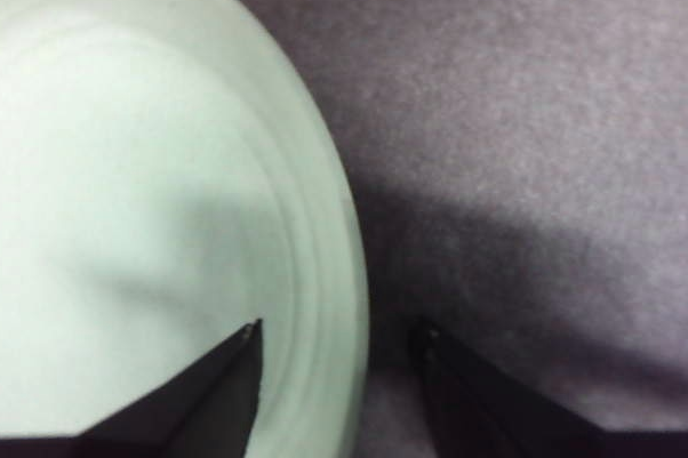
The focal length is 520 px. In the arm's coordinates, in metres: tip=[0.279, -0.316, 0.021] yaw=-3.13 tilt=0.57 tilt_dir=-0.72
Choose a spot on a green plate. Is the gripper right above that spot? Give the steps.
Green plate: pixel (114, 184)
Where the gripper would land: (339, 335)
Gap right in the picture: about -0.068 m
Gap up in the picture: about 0.042 m
Picture right, in the arm's axes = (cos(yaw), sin(yaw)) = (cos(-3.13), sin(-3.13)) = (-1.000, -0.012)
Picture up, in the arm's axes = (-sin(yaw), cos(yaw)) = (0.012, -1.000)
Move = gap right * picture right + gap up * picture up = -0.068 * (-1.000, -0.012) + 0.042 * (0.012, -1.000) = (0.069, -0.041) m
Target = tip + move = (0.279, -0.316) + (0.069, -0.041) = (0.348, -0.357) m
Length of the move = sqrt(0.069^2 + (-0.041)^2) = 0.080 m
Lined up (within 0.02 m)? 0.080 >= 0.02, so no
